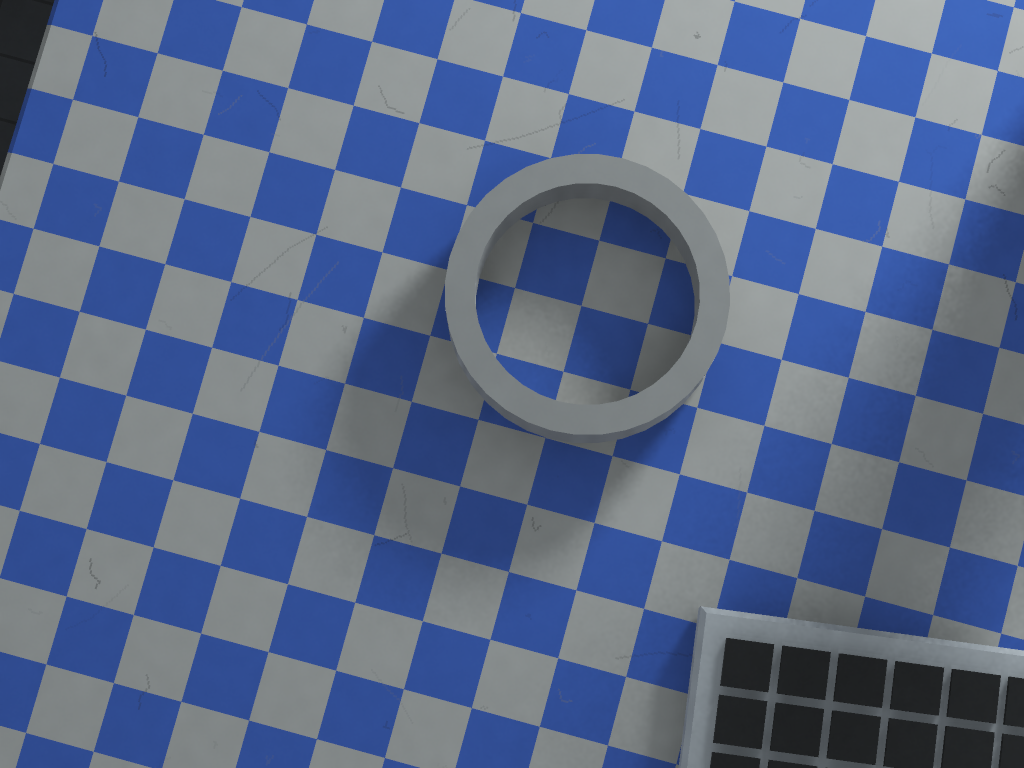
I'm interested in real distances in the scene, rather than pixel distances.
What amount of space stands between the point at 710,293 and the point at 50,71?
245mm

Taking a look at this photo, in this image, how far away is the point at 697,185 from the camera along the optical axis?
0.87m

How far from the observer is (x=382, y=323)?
864 mm

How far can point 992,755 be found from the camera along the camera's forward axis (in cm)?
83.0

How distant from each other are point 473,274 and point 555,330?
4.0 centimetres

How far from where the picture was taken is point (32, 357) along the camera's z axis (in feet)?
2.83

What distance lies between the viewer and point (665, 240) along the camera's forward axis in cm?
86.9

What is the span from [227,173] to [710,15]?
17.9 cm

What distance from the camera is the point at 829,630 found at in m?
0.84

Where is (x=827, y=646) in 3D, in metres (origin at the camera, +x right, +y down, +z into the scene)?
(0.106, 0.088, 0.835)

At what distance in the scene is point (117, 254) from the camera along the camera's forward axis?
0.87 m

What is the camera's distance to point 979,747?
0.83 meters

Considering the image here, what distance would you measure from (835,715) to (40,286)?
309mm

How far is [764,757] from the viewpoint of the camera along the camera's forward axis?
2.722ft

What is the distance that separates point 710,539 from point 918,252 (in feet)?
0.41

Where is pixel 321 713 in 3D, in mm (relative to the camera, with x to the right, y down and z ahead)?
(-65, 112, 846)

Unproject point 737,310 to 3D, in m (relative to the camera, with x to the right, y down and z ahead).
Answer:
(0.078, -0.025, 0.865)
